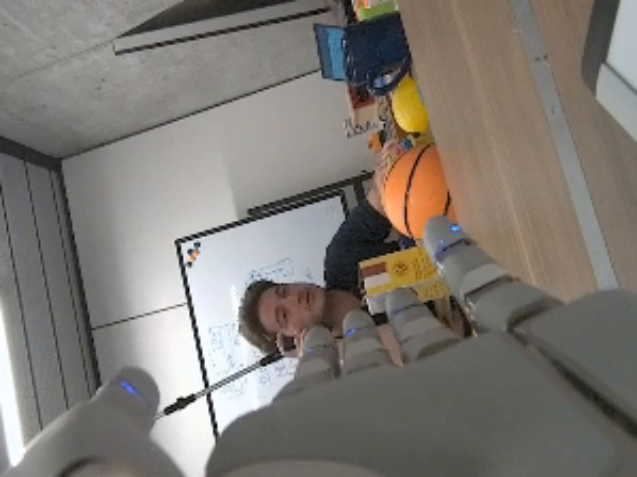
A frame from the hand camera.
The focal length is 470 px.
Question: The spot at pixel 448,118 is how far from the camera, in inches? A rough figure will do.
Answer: 18 inches.

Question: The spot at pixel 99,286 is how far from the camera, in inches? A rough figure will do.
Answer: 92 inches.

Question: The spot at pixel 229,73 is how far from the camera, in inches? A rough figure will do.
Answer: 85 inches.

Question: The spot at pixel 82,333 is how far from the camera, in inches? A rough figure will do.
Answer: 88 inches.

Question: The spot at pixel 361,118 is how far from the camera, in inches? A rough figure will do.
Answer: 79 inches.

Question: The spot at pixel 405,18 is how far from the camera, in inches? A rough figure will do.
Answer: 20 inches.

